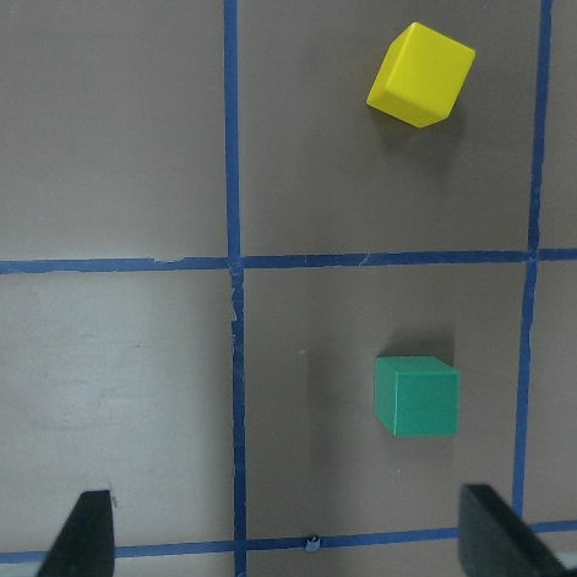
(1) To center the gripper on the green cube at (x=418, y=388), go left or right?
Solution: Right.
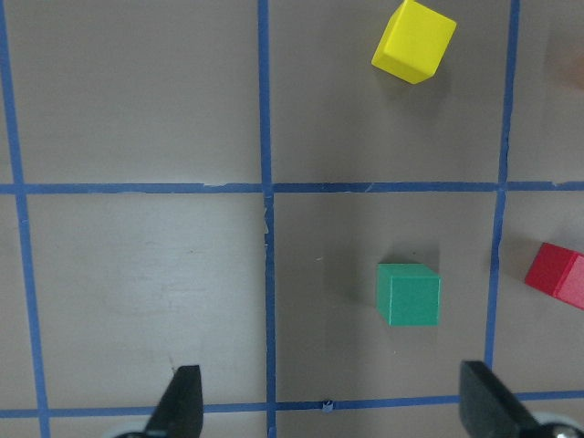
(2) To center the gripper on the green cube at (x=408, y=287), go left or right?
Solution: Right.
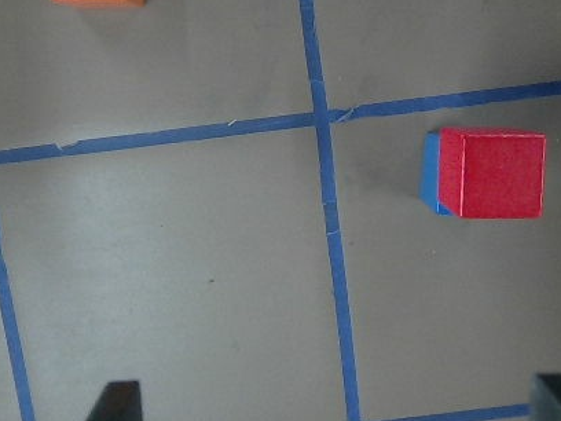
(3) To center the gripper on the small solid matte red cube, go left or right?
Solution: Right.
